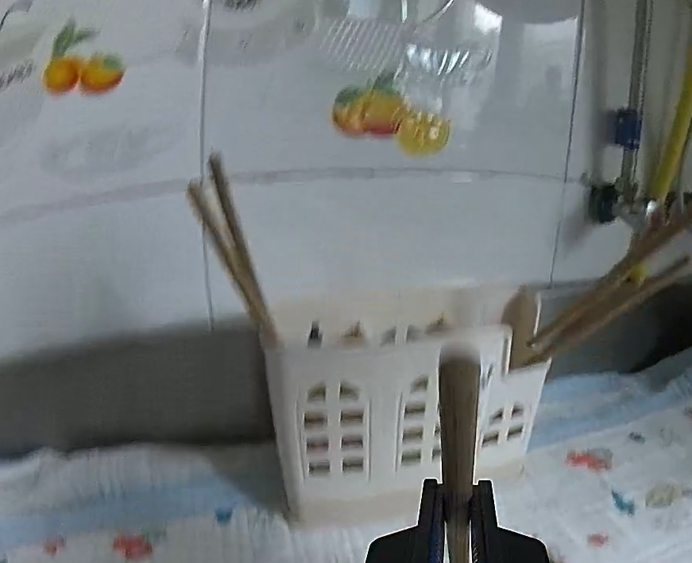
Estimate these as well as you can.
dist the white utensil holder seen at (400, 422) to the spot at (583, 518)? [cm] Approximately 16.4 cm
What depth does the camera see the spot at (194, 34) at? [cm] Approximately 31.9 cm
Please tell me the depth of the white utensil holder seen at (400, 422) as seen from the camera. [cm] Approximately 29.6 cm
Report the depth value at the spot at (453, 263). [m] Approximately 0.439 m
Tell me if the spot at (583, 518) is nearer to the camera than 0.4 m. Yes
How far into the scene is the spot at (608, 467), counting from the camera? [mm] Approximately 353 mm
